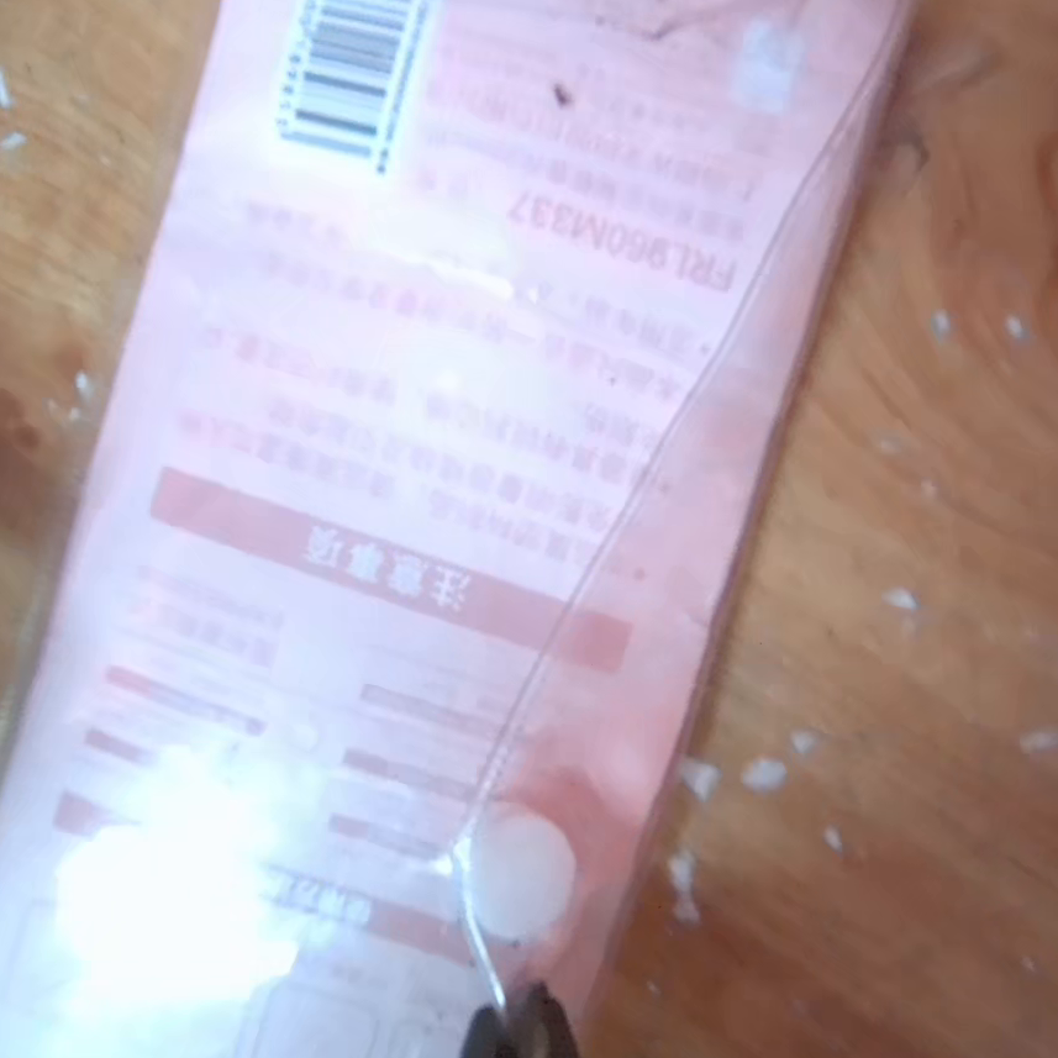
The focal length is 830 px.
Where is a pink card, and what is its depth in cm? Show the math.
Location: (491, 258)
Endpoints: (67, 557), (677, 745)
Size in the image = √((677 - 67)² + (745 - 557)²) = 638 px
Actual size ≈ 8.3 cm
Distance from the camera = focal length · actual size / size in the image = 830 · 8.3 / 638 = 10.8 cm
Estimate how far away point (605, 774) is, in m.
0.104
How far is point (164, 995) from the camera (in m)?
0.108
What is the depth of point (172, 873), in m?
0.108
